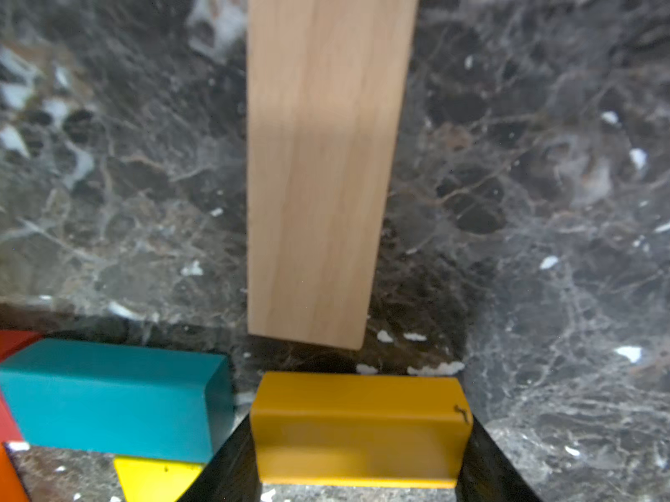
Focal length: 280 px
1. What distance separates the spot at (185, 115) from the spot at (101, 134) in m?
0.023
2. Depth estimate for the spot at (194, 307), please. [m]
0.090
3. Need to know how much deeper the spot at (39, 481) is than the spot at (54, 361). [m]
0.038
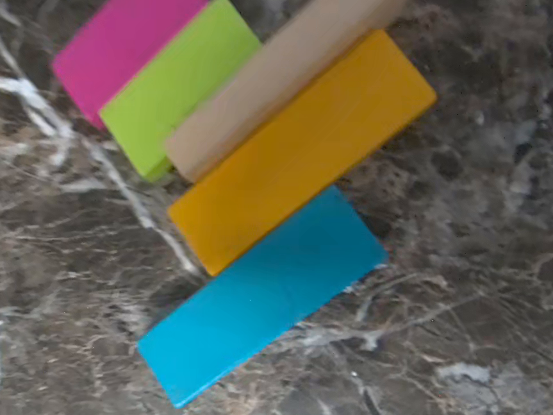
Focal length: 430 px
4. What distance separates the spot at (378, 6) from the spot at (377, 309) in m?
0.093
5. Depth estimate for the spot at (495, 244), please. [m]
0.169
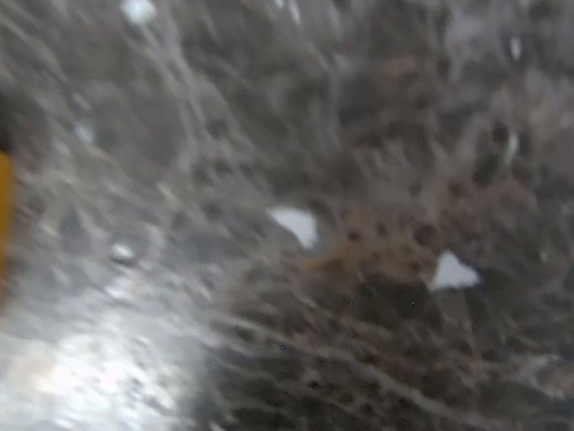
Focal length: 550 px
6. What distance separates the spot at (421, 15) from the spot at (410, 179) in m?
0.024
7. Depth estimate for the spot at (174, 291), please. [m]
0.098
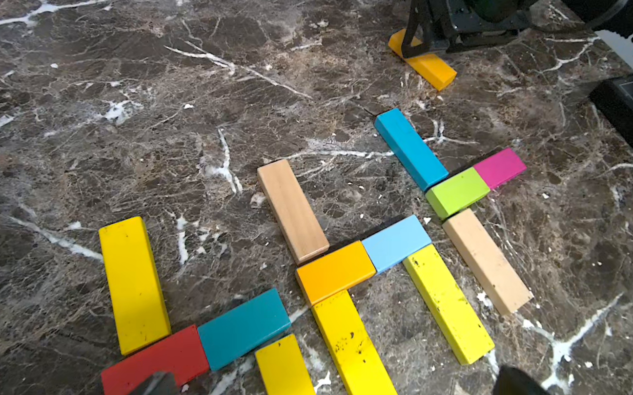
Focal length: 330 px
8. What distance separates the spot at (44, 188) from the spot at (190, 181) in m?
0.112
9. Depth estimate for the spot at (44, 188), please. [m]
0.279
